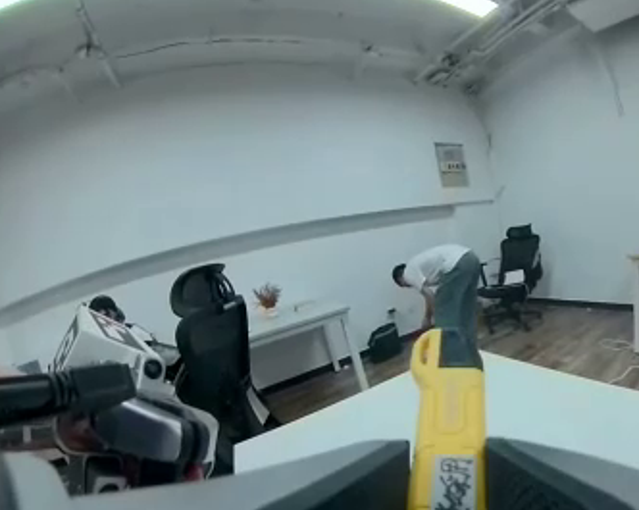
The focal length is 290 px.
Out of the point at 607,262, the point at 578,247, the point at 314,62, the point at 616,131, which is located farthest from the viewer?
the point at 314,62

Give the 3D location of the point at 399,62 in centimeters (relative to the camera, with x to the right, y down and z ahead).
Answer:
(70.9, -216.4, 292.7)

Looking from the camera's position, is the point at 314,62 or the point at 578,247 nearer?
the point at 578,247

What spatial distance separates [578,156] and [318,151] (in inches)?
103.89

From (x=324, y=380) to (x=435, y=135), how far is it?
296.0cm

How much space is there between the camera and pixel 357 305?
9.603 ft

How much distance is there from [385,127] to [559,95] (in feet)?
6.300

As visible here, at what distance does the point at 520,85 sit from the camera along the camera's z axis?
103.53 inches

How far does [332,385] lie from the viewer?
249.4 centimetres

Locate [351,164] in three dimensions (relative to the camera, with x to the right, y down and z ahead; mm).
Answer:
(282, -906, 2934)

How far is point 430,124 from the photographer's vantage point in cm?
315.1

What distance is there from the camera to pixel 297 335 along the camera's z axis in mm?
2781

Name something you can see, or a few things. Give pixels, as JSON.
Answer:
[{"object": "person", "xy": [451, 289]}]

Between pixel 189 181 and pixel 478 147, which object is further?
pixel 478 147

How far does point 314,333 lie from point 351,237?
1.006 m

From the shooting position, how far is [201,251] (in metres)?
2.698

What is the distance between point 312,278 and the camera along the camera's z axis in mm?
2870

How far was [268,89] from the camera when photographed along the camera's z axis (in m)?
2.803
